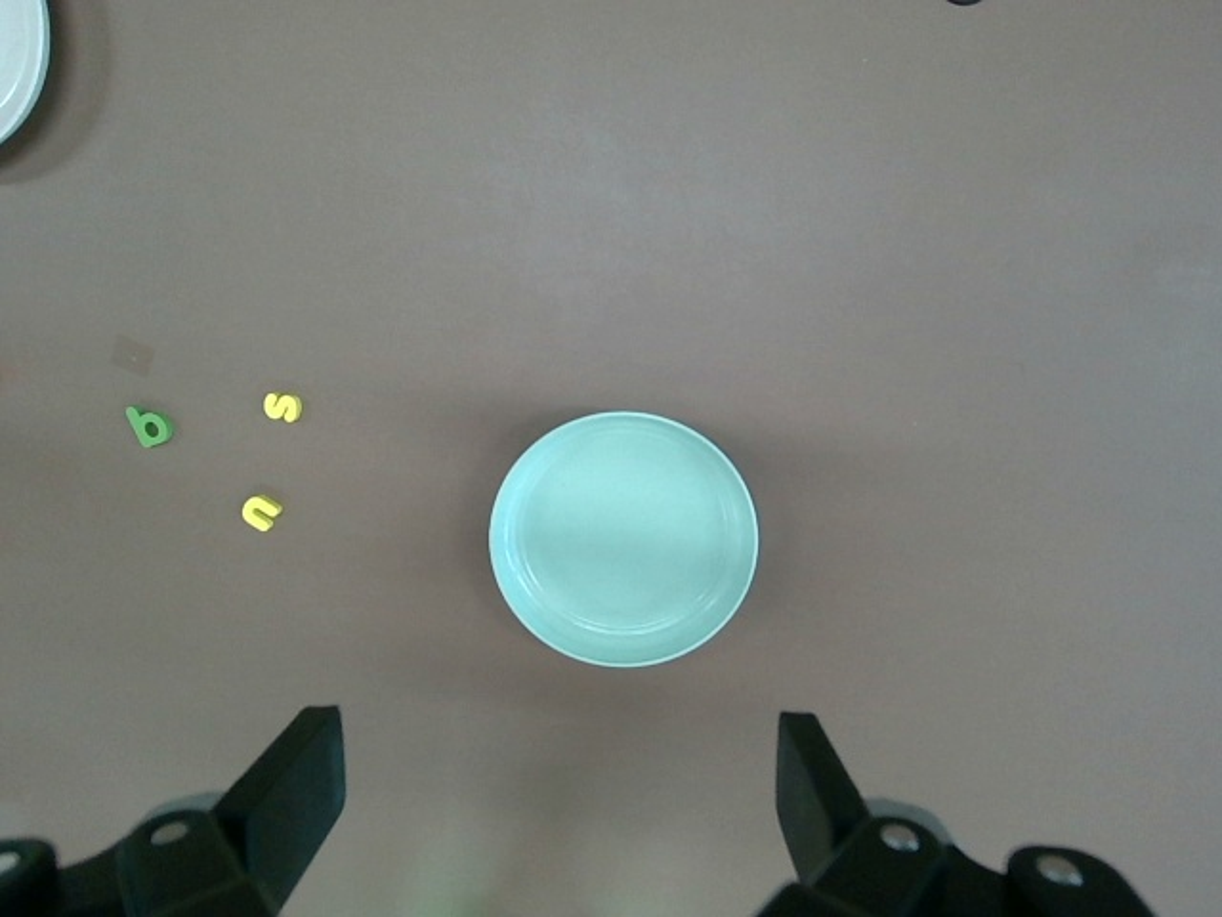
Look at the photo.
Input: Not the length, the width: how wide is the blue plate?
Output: Approximately 7.8 inches
